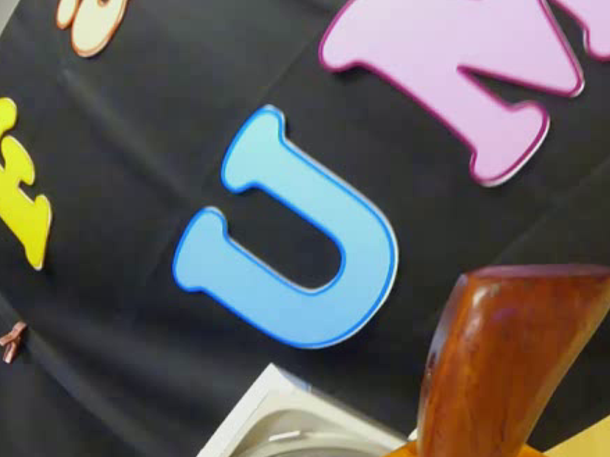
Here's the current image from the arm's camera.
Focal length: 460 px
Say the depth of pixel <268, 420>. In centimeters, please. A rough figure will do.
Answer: Its depth is about 28 cm.
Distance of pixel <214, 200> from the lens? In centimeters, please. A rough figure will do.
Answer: 62 cm, roughly.
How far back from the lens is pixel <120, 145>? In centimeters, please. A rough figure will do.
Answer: That's 66 cm.
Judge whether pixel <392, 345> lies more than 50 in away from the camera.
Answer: no
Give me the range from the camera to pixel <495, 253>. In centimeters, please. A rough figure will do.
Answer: Depth: 50 cm.
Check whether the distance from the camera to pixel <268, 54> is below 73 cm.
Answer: yes
